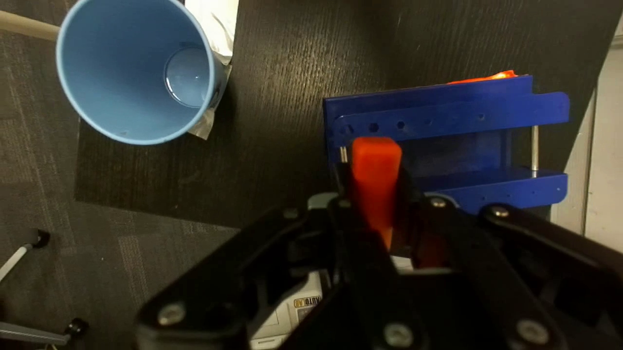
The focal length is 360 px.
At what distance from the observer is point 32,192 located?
1.357 m

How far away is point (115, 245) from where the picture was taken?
55.07 inches

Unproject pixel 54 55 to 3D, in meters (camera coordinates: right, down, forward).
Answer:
(-0.917, -0.430, 1.269)

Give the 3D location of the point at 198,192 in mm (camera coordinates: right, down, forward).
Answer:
(-126, 19, 397)

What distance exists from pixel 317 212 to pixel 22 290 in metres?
1.787

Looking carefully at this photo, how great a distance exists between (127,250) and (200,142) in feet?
4.024

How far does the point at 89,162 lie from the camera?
38.2 cm

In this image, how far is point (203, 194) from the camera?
39.8 centimetres

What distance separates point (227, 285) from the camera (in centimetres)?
8.7

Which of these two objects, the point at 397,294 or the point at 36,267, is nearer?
the point at 397,294

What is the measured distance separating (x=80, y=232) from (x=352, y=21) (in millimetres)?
1440

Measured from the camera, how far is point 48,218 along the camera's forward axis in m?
1.376

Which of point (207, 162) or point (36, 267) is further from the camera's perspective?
point (36, 267)

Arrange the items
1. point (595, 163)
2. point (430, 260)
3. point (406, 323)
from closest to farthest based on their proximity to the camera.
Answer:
1. point (406, 323)
2. point (430, 260)
3. point (595, 163)

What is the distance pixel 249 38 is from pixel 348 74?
108mm

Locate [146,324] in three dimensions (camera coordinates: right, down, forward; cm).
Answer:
(-3.4, 3.1, 7.4)

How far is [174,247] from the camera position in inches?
55.28

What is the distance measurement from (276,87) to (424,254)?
0.295m

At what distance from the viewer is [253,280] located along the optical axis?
9.7 cm

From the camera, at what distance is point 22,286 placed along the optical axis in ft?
4.654

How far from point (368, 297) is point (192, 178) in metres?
0.351

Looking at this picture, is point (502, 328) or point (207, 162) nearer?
point (502, 328)

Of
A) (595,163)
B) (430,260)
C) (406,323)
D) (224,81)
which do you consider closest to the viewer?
(406,323)
